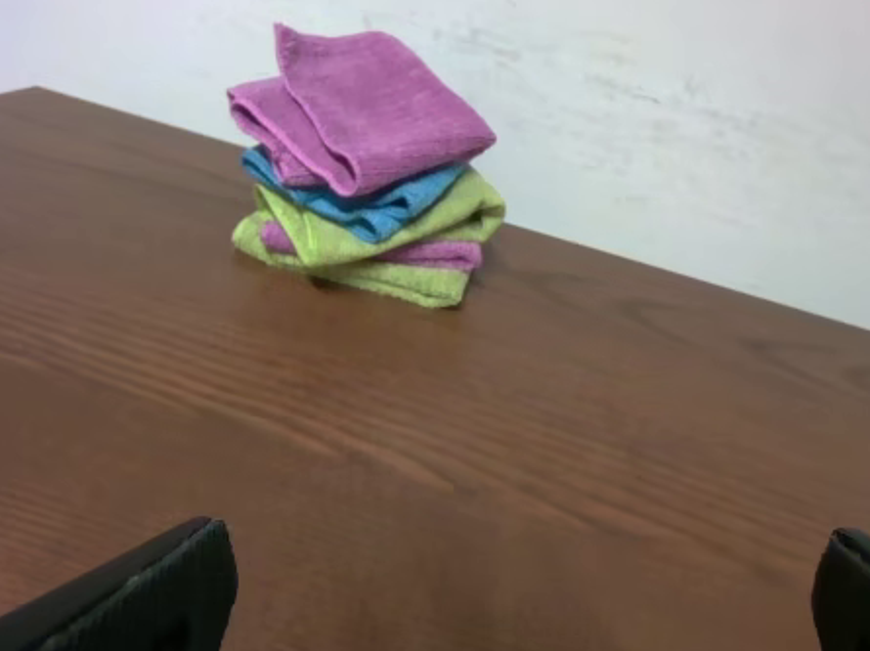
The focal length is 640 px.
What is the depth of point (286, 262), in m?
0.448
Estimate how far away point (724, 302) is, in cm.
59.7
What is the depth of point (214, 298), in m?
0.407
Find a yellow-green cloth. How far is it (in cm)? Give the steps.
Location: (331, 255)
Edge pixels: (250, 254), (492, 234)
Size in the image = sqrt((492 - 250)^2 + (254 - 234)^2) = 243 px
Real size ≈ 17.3 cm
Distance from the camera = focal length * real size / size in the image = 640 * 17.3 / 243 = 45.6 cm
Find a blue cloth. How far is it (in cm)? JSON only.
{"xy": [374, 214], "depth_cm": 41.7}
